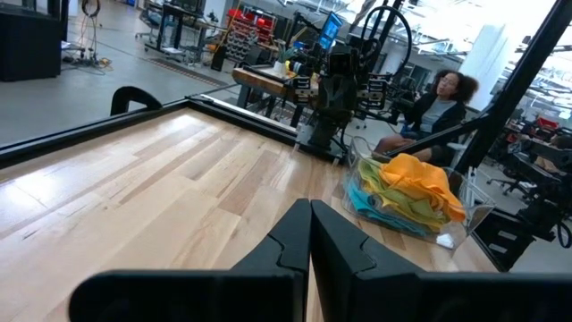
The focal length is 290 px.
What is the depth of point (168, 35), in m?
5.004
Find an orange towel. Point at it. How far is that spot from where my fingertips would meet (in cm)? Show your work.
Where the fingertips would meet: at (314, 213), depth ≈ 11.0 cm
Orange towel: at (412, 177), depth ≈ 51.9 cm
Forward = object depth - fingertip depth = 51.9 - 11.0 = 40.9 cm
Right of the fingertips ≈ 21.4 cm
Down from the fingertips ≈ 0.7 cm
Total distance = sqrt(forward^2 + right^2 + down^2) = sqrt(40.9^2 + 21.4^2 + 0.7^2) = 46.2 cm
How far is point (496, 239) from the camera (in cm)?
74.4
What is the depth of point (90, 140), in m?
0.453
